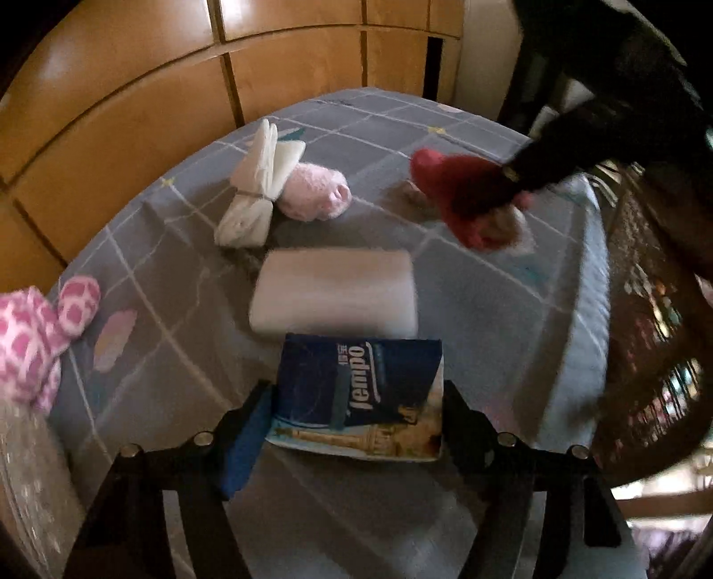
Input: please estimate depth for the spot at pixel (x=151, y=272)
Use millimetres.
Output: 204 millimetres
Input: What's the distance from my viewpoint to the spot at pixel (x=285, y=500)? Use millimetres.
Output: 117 millimetres
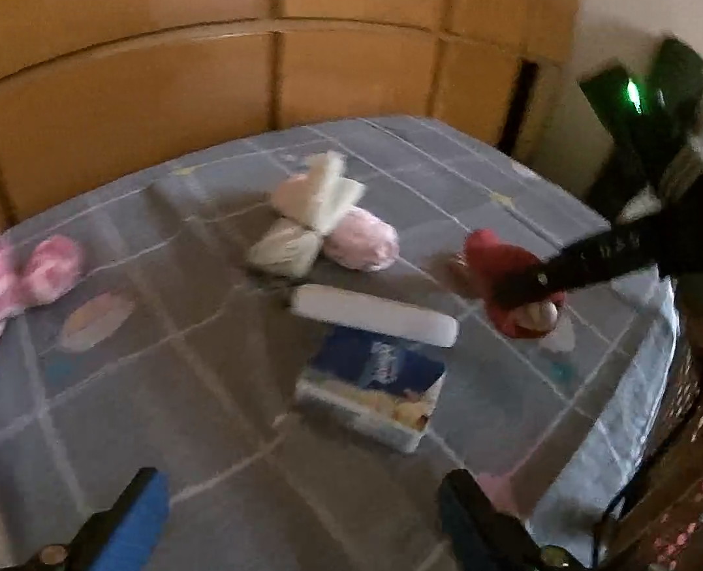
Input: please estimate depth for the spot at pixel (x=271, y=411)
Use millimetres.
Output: 225 millimetres
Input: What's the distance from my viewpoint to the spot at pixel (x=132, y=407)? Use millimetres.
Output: 209 millimetres
